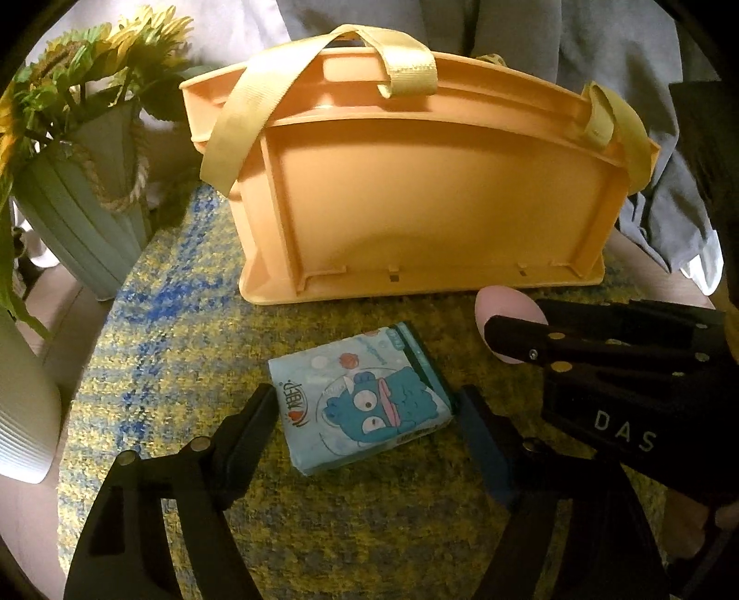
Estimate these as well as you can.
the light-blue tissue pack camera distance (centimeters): 11.0
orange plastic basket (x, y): (439, 198)
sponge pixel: (498, 304)
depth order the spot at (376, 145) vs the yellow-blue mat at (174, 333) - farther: yellow-blue mat at (174, 333)
